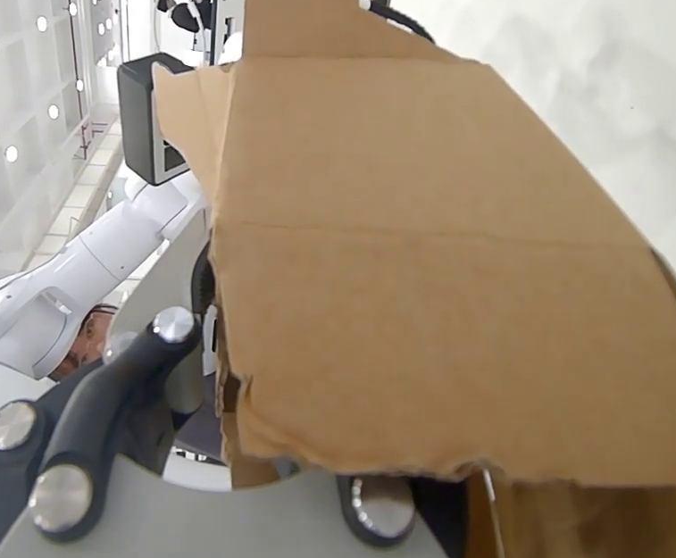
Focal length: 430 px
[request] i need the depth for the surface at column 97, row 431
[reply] 0.064 metres
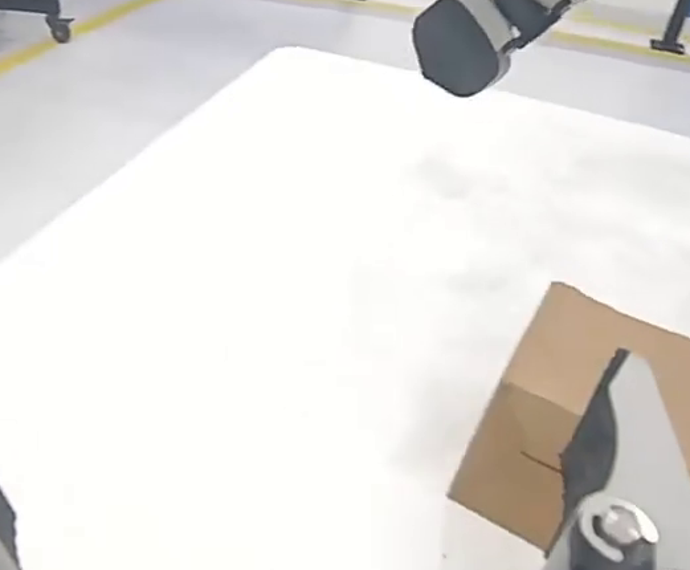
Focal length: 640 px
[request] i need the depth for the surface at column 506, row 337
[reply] 0.392 metres
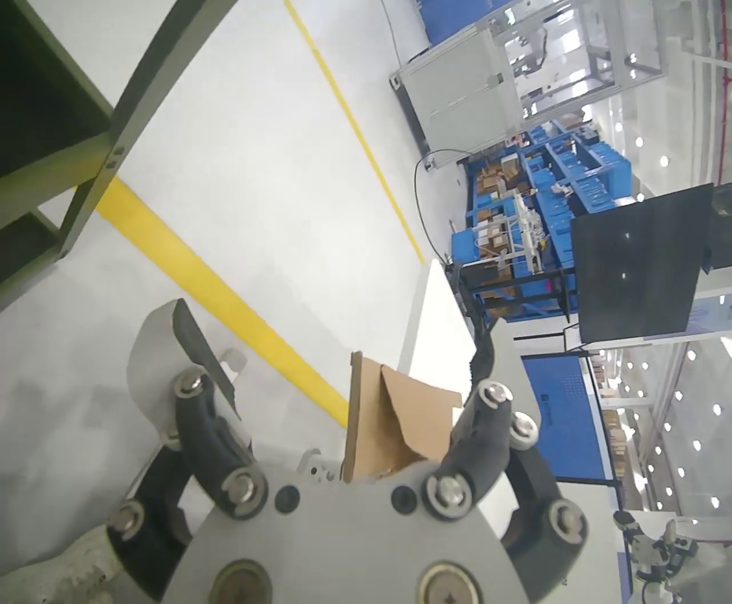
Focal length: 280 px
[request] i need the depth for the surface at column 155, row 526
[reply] 0.063 metres
